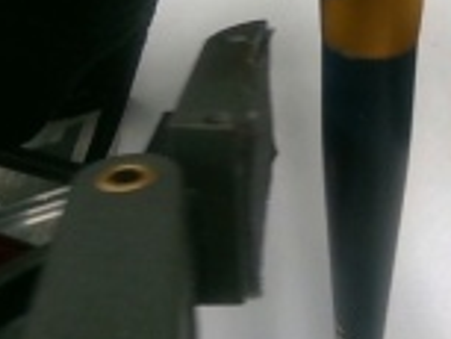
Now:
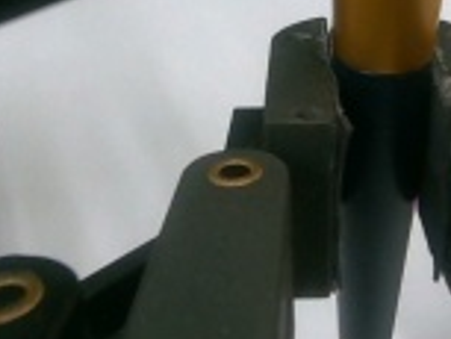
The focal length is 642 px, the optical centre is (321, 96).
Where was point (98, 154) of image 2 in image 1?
out of view
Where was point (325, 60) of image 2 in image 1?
on the gripper
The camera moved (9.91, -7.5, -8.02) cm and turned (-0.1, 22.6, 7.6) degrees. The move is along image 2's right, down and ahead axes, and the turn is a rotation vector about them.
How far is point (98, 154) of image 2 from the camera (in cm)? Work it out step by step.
In image 1: out of view, so can't triangulate
Depth by eye ≈ 37.5 cm
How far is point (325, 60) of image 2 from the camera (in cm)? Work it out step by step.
In image 1: it moves with the camera, so can't triangulate
Depth by eye ≈ 9.8 cm
